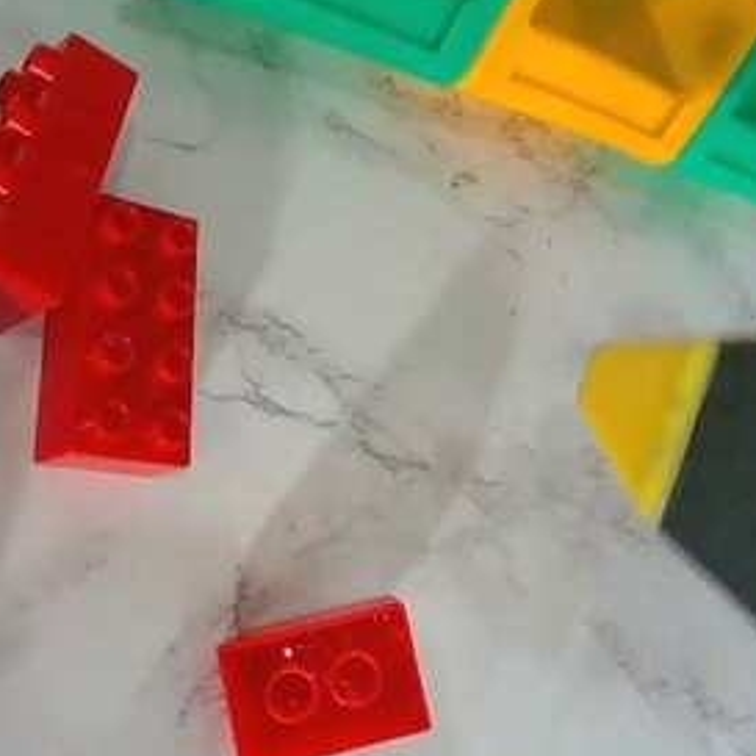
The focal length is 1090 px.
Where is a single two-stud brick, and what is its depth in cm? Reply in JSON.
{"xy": [328, 685], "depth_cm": 26.4}
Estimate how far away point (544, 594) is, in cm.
35.7
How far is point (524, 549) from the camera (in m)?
0.357
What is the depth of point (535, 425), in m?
0.376
